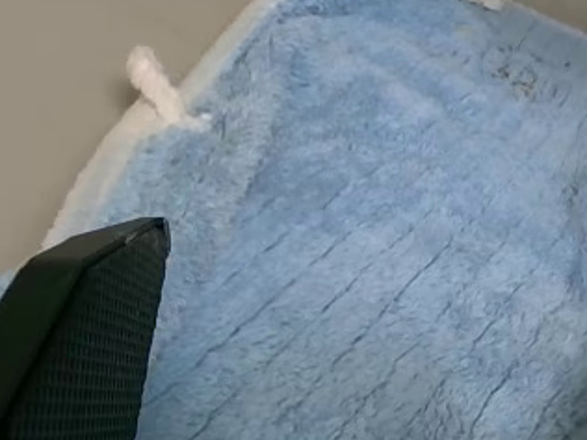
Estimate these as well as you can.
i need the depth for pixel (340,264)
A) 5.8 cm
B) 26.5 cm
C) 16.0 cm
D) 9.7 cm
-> C) 16.0 cm
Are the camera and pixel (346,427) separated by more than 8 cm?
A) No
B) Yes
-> B) Yes
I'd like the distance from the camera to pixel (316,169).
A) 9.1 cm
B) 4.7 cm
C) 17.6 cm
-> C) 17.6 cm
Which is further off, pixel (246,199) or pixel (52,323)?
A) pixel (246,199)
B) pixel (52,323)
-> A) pixel (246,199)
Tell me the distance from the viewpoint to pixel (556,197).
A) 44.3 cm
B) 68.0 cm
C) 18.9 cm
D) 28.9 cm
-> C) 18.9 cm
